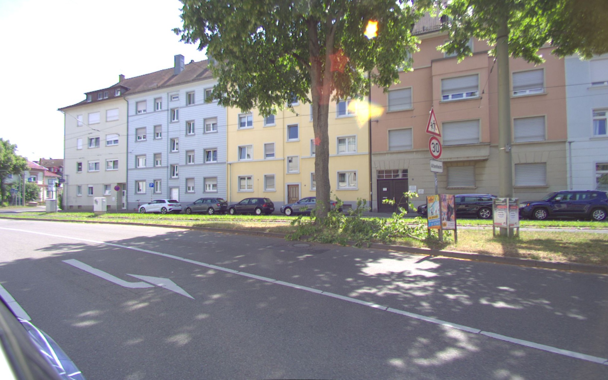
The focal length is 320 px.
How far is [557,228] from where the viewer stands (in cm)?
1183

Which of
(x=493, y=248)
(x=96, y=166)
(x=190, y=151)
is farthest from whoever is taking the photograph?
(x=96, y=166)

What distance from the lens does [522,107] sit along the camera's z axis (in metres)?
21.7

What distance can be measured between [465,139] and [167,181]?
2957 cm

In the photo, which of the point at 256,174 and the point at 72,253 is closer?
the point at 72,253

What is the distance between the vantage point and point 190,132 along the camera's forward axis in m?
34.1

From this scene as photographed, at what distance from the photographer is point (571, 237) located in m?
8.74

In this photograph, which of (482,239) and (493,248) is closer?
(493,248)

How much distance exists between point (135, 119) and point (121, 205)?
1034 cm

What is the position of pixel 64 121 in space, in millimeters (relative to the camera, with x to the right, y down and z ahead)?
(-32037, -8926, 43164)

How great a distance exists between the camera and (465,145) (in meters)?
22.4

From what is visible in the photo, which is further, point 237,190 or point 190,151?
point 190,151

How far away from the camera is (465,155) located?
22.3 m

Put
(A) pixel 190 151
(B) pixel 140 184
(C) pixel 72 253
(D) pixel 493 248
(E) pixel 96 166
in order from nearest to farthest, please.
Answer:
(D) pixel 493 248 → (C) pixel 72 253 → (A) pixel 190 151 → (B) pixel 140 184 → (E) pixel 96 166

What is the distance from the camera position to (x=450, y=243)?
24.0 feet

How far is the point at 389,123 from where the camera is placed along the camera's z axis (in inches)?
999

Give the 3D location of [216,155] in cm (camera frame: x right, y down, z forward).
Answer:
(-850, -335, 3239)

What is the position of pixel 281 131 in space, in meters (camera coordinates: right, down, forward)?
(-1.65, -5.21, 29.42)

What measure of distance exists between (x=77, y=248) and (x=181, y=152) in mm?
27099

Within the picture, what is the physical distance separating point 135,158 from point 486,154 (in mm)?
35882

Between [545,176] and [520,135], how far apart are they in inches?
122

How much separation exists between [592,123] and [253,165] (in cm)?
2545

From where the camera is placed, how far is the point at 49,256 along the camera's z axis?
760cm
